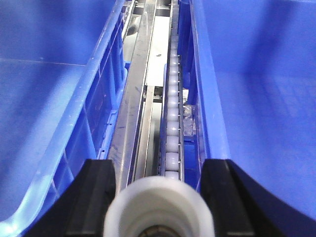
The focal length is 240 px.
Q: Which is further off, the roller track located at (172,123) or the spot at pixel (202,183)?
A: roller track located at (172,123)
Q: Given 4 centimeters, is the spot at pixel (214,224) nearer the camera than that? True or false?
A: False.
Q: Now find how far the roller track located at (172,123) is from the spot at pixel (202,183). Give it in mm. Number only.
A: 341
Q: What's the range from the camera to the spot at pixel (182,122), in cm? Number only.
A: 44.5
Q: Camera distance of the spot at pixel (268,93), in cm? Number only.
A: 49.2
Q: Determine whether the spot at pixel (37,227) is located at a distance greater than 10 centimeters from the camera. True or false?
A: False.
